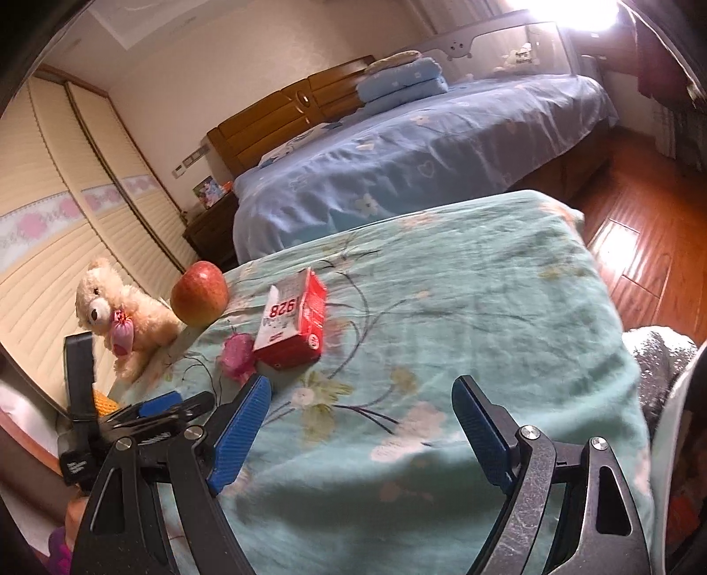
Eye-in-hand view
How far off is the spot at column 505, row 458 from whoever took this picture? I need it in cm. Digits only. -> 6.4
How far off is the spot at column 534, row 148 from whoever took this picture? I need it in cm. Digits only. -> 55.3
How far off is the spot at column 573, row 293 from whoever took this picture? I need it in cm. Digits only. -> 13.8
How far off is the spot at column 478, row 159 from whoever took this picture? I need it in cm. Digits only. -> 50.5
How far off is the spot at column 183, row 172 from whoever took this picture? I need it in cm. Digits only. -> 183.5
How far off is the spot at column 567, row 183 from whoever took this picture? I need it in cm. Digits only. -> 72.6
